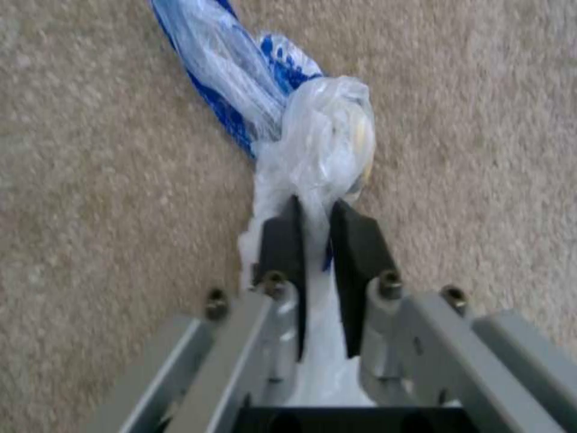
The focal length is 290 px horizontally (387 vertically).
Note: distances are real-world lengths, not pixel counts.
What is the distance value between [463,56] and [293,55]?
3.88 inches

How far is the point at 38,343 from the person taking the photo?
0.125 metres

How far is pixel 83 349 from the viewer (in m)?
0.126

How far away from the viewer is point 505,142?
161 millimetres

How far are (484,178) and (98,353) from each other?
0.658 ft

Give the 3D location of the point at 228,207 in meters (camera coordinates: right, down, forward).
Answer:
(-0.029, -0.003, 0.139)

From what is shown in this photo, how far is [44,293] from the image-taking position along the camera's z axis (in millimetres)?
127

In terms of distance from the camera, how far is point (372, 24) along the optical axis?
0.158 m

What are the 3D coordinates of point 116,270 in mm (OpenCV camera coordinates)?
(-78, 19, 131)

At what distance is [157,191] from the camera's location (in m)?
0.136

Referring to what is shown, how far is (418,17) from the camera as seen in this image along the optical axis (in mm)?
162

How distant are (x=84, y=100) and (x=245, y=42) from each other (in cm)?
7.9

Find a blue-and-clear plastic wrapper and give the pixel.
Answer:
[318,126]

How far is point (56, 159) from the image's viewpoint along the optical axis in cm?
13.3

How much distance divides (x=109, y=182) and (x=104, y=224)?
0.014 metres
